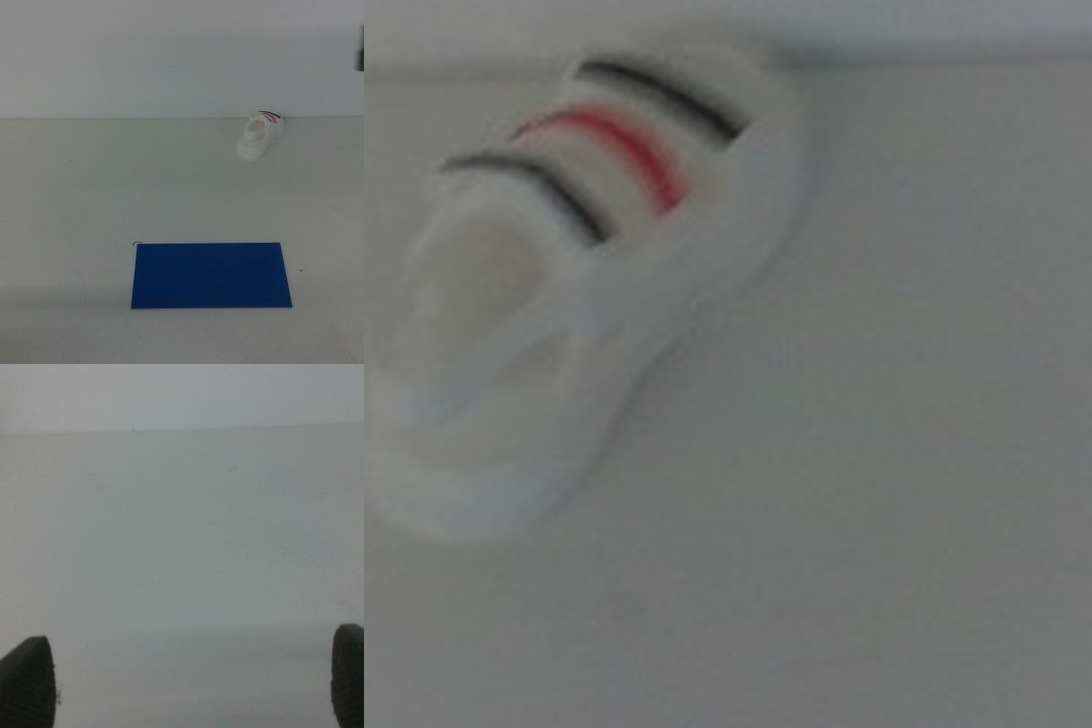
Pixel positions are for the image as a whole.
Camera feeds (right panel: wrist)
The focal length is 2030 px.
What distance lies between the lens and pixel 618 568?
41.4cm

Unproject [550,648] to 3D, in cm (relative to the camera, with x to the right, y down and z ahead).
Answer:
(-3.6, 5.8, 40.7)

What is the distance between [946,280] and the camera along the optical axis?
0.43 meters

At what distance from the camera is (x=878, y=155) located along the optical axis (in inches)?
17.89

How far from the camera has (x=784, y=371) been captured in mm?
431

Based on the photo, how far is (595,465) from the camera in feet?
1.40

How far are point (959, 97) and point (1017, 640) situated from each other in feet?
0.43

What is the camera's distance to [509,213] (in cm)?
40.1

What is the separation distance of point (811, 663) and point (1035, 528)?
0.05 metres

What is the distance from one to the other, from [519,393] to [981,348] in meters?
0.10

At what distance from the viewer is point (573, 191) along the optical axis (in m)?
0.40

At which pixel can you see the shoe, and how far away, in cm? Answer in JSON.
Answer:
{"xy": [581, 280], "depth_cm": 39.5}

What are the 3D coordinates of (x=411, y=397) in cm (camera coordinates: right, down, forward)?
(-6.1, 0.7, 39.3)

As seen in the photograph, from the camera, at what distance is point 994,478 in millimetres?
410

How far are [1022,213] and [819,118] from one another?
53 mm
